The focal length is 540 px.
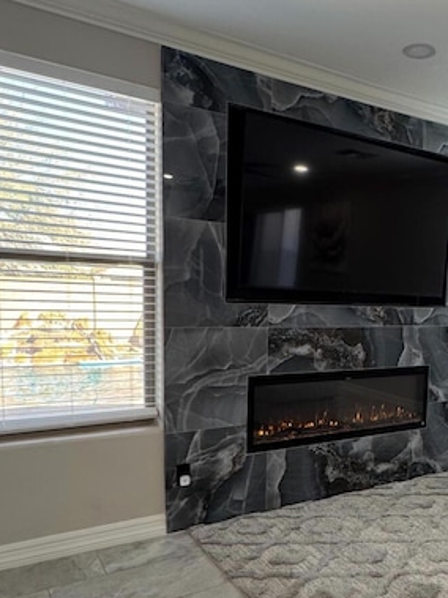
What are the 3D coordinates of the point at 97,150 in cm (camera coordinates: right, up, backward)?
(-59, 72, -303)

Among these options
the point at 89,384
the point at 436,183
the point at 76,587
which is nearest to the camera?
the point at 76,587

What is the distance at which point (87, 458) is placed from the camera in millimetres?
2975

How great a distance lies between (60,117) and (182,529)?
89.0 inches

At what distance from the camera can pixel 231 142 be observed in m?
3.24

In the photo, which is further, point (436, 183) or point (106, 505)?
point (436, 183)

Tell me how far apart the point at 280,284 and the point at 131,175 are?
1017 millimetres

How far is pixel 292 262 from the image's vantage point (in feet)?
11.2

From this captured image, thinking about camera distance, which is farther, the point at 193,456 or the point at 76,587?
the point at 193,456

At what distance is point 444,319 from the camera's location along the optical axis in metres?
3.92

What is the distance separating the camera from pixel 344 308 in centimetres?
359

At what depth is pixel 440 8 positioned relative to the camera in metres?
2.56

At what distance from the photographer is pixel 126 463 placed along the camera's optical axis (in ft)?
10.0

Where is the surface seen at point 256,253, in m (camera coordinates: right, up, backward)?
(0.22, 0.25, -3.30)

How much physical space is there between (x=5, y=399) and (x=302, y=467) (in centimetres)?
175

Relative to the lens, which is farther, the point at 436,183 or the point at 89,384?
the point at 436,183

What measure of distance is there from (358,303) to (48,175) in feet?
6.46

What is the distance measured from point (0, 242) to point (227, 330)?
1206 mm

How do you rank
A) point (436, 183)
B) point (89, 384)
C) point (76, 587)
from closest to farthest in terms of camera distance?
point (76, 587), point (89, 384), point (436, 183)

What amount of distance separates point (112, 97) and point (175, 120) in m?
0.32

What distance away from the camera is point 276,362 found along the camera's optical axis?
340 cm

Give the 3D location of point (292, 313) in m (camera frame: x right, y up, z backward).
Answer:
(0.46, -0.11, -3.43)

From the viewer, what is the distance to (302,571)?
253cm
